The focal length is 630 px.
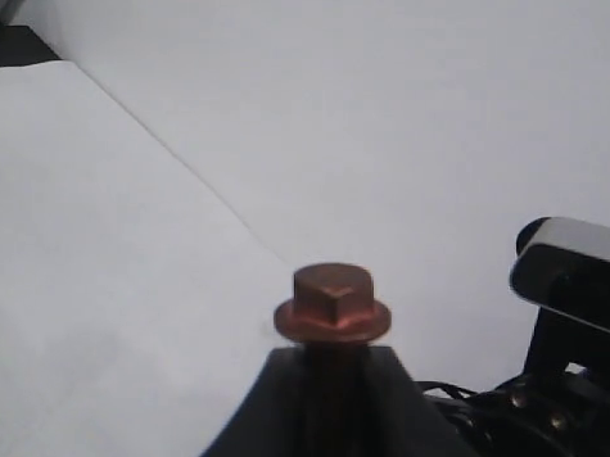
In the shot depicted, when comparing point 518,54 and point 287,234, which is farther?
point 287,234

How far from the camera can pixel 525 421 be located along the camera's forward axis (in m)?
0.194

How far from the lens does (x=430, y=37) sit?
60.3 centimetres

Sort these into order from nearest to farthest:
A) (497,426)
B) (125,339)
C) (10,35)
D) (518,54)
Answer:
(497,426) → (125,339) → (518,54) → (10,35)

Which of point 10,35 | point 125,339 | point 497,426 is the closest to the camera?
point 497,426

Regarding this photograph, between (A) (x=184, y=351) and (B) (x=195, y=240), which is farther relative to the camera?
(B) (x=195, y=240)

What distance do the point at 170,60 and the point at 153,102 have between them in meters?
0.052

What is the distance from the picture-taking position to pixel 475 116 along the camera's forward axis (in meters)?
0.615

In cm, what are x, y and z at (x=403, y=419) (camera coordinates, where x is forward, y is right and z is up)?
(8.8, 1.4, -2.6)

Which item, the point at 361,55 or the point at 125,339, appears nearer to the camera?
the point at 125,339

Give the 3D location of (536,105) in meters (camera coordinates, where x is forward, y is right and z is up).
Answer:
(0.597, 0.220, 0.117)

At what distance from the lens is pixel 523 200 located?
2.068 feet

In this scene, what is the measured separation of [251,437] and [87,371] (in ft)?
1.340

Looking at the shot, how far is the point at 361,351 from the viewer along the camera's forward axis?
10.8 cm

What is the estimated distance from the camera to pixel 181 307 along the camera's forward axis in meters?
0.570

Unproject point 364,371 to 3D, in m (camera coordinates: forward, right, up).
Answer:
(0.104, 0.010, -0.023)

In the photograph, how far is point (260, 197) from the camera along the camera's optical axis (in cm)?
71.3

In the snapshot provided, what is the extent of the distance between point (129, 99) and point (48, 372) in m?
0.372

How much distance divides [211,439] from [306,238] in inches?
10.87

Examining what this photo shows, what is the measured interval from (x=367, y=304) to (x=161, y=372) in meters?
0.425

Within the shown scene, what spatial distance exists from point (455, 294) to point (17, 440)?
44.8 cm

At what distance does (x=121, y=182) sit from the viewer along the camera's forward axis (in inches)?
24.88

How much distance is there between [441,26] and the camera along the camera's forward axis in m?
0.596
